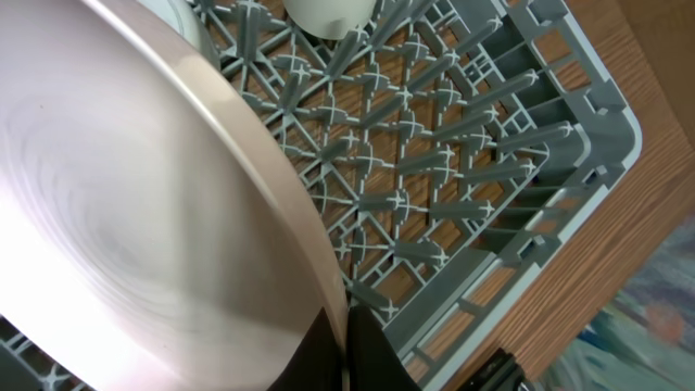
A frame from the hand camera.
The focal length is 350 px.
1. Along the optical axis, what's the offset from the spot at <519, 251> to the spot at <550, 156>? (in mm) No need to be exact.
approximately 85 millimeters
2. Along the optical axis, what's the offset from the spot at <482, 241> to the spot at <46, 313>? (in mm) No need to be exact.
approximately -192 millimeters
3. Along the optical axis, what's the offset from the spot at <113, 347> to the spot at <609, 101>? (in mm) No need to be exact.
approximately 150 millimeters
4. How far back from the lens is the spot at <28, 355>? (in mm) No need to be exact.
approximately 239 millimeters
